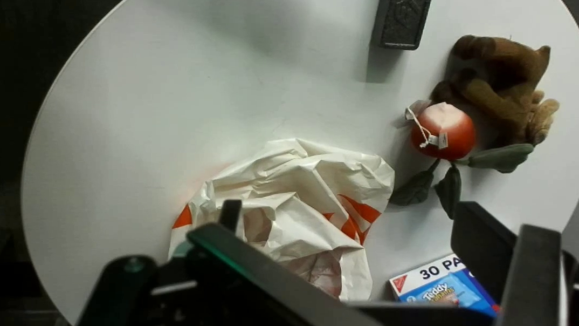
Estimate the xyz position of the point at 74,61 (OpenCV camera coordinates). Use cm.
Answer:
(-25.0, -11.8, 44.9)

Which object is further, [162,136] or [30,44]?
[30,44]

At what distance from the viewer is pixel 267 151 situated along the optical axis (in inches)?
21.13

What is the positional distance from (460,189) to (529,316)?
545 mm

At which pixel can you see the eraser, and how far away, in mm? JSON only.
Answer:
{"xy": [407, 8], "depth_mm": 469}

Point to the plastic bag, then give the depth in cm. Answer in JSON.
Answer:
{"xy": [305, 176], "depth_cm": 53.8}

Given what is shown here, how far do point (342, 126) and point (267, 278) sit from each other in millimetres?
486

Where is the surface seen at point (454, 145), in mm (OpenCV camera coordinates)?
(209, -22, 511)

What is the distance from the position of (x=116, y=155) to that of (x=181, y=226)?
130mm

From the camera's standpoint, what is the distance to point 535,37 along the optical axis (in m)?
0.550

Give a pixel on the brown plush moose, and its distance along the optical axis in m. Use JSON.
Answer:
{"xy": [512, 79], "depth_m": 0.527}

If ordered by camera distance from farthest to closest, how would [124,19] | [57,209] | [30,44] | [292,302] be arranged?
[30,44] > [57,209] > [124,19] > [292,302]

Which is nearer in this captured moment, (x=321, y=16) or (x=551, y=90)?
(x=321, y=16)

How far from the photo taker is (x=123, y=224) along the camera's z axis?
1.906 ft

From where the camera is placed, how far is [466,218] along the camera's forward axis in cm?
15.6

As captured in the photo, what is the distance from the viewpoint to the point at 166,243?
2.013 feet

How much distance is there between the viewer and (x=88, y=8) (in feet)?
4.046

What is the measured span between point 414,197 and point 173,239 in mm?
370

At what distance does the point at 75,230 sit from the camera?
0.571m

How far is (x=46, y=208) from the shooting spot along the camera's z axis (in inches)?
21.37

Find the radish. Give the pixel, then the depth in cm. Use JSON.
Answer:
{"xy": [453, 134], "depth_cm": 51.0}
